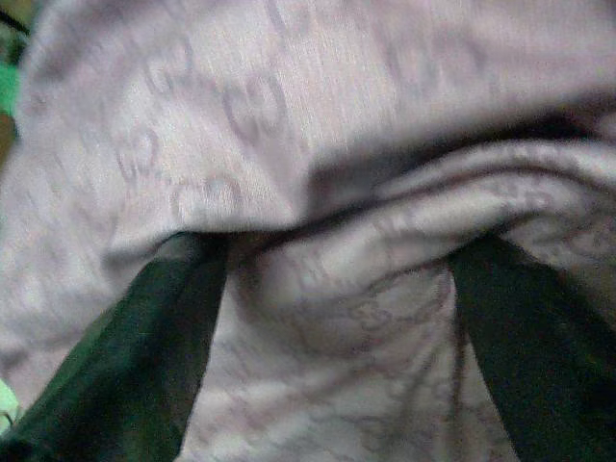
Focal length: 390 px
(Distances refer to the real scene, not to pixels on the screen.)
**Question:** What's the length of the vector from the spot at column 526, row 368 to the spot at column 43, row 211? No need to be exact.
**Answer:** 14 cm

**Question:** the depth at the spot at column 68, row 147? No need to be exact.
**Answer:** 12 cm

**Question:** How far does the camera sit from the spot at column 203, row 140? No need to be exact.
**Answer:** 8 cm

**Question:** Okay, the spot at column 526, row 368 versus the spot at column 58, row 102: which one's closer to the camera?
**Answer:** The spot at column 526, row 368

